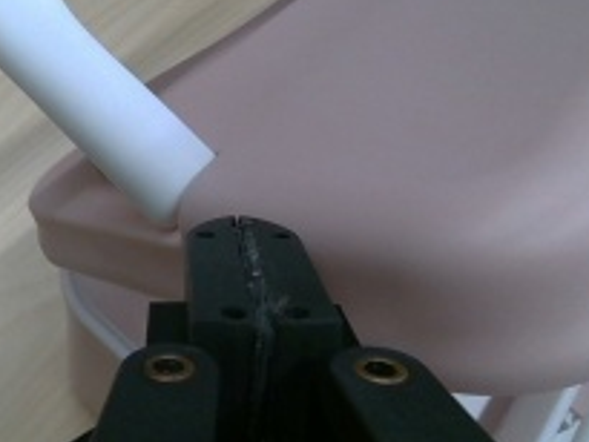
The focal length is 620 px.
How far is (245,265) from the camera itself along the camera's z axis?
0.323ft

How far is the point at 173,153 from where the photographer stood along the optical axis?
0.149 metres

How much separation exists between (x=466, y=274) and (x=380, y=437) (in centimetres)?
4.7

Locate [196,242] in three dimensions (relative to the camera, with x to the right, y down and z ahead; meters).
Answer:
(-0.018, 0.004, 0.110)

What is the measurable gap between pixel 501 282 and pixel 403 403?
0.041 metres

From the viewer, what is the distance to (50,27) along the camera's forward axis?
5.64 inches

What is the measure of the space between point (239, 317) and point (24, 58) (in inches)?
3.80

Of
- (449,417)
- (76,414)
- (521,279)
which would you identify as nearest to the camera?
(449,417)

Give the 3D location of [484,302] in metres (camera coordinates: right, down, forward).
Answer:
(0.030, 0.013, 0.108)

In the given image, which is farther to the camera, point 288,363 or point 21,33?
point 21,33

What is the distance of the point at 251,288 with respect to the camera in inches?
3.57

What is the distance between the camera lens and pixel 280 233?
0.118 m

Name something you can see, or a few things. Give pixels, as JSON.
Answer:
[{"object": "lid", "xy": [509, 156]}]

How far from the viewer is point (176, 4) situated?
444 mm

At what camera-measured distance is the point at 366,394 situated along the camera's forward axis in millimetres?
72

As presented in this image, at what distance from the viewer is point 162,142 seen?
0.148m

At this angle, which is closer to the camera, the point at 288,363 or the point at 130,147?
the point at 288,363
